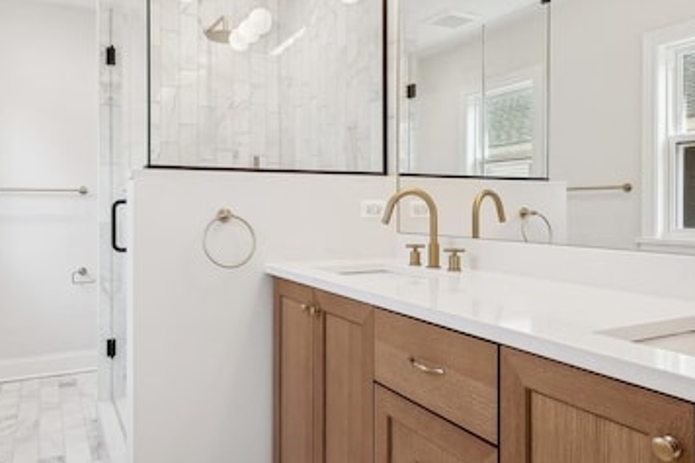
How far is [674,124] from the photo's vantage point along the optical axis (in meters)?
1.34

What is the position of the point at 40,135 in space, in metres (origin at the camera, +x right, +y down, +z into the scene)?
(-2.05, -0.64, 3.69)

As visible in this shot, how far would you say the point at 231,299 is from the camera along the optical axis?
1.97 m

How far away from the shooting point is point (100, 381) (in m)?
3.10

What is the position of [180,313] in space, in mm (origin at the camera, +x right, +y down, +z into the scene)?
(-556, 268, 1892)

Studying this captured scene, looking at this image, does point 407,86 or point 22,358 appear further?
point 22,358

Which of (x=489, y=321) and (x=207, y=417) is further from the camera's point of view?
(x=207, y=417)

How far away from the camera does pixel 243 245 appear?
197cm

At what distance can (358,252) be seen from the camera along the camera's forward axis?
2171 mm

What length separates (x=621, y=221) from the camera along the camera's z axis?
58.2 inches

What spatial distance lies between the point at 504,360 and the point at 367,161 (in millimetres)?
1452

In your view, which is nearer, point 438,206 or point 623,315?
point 623,315

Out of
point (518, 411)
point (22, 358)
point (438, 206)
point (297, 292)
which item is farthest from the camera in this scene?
point (22, 358)

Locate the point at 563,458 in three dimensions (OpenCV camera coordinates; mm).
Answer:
(335, 350, 920)

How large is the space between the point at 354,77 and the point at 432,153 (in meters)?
0.57

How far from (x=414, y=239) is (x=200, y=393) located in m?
0.96

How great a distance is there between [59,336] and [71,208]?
870 millimetres

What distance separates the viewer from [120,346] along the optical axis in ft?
9.96

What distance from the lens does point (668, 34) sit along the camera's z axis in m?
1.33

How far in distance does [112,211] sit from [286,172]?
1.40 meters

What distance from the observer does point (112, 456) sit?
7.95 feet

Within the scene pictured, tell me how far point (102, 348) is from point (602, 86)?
9.06ft

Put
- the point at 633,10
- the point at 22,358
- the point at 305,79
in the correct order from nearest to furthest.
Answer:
the point at 633,10
the point at 305,79
the point at 22,358
